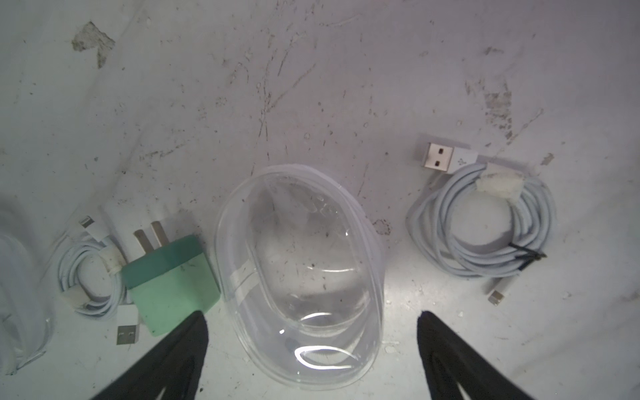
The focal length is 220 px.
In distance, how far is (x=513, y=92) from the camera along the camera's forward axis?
115 mm

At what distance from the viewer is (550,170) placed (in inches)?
4.57

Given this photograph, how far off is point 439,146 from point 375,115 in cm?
3.7

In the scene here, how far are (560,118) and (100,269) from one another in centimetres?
30.8

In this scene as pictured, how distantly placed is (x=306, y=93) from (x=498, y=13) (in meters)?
0.103

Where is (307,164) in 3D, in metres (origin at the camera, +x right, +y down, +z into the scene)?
(-0.005, -0.019, 0.137)

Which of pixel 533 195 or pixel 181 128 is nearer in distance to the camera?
pixel 533 195

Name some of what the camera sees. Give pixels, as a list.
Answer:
- clear case (301, 276)

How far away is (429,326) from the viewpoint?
9.4 centimetres

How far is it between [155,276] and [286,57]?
14.3cm

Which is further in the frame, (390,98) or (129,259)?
(129,259)

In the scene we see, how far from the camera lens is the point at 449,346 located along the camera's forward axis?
79mm

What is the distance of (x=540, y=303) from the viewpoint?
12.3 cm

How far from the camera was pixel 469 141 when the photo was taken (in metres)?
0.121

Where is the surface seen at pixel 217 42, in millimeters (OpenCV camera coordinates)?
(-60, -89, 138)

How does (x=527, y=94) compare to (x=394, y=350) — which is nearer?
(x=527, y=94)

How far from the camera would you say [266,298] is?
14.6cm

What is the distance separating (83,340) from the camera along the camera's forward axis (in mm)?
184
